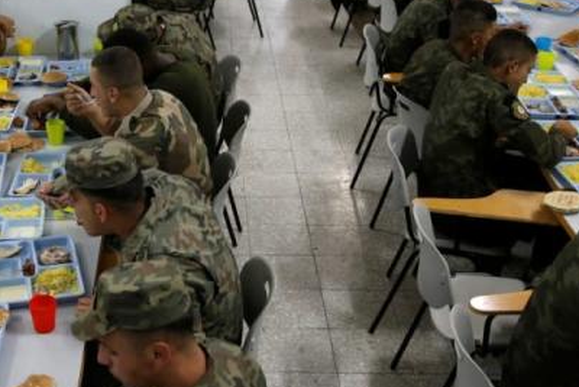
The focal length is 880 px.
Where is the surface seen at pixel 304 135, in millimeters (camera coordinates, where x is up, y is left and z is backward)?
(468, -106, -7231)

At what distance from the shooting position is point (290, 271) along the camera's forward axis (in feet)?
18.0

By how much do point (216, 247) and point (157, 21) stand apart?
8.77 ft

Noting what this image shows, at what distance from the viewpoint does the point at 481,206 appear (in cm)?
455

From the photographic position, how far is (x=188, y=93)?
193 inches

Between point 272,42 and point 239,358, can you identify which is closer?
point 239,358

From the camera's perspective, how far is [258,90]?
800 centimetres

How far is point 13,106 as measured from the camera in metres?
5.07

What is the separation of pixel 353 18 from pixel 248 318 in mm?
6544

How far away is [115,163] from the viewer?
10.6 feet

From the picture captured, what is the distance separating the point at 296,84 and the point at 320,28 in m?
1.64

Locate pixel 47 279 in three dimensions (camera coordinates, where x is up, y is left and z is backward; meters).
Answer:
(-0.35, 0.98, -3.48)

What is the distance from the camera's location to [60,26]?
587 centimetres

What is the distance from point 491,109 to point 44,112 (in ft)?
7.80

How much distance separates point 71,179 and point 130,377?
1.07 m

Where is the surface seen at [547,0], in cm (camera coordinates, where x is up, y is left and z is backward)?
(147, -192, -714)

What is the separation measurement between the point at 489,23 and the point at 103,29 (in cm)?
241

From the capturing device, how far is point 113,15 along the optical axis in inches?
242

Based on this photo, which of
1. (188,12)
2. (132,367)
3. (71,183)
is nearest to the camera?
(132,367)

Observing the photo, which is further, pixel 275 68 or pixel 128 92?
pixel 275 68

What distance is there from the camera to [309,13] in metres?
10.0

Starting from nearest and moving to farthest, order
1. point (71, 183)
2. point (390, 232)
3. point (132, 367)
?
point (132, 367), point (71, 183), point (390, 232)

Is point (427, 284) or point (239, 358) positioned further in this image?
point (427, 284)
